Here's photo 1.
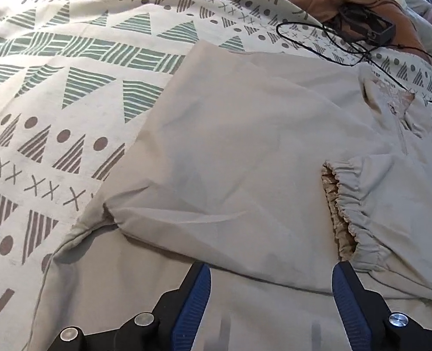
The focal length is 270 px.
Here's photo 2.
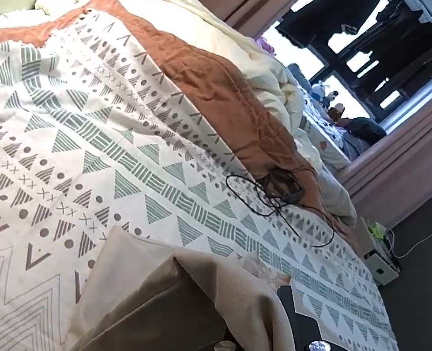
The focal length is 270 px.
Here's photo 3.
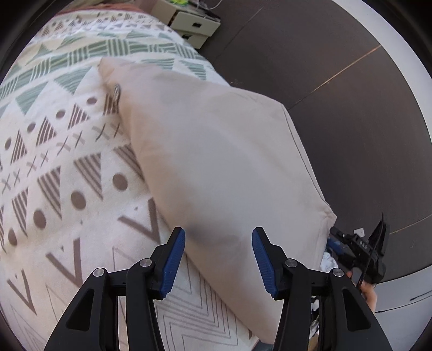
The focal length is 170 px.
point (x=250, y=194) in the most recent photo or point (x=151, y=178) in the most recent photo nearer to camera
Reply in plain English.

Point (x=151, y=178) in the most recent photo is the nearer one.

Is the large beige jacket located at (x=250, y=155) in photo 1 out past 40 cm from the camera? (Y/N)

N

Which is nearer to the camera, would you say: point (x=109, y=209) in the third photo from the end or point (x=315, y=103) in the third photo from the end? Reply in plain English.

Point (x=109, y=209) in the third photo from the end, it seems.

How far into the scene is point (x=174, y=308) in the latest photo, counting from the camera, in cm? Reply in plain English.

The camera is 11.8 cm from point (x=174, y=308) in the latest photo.

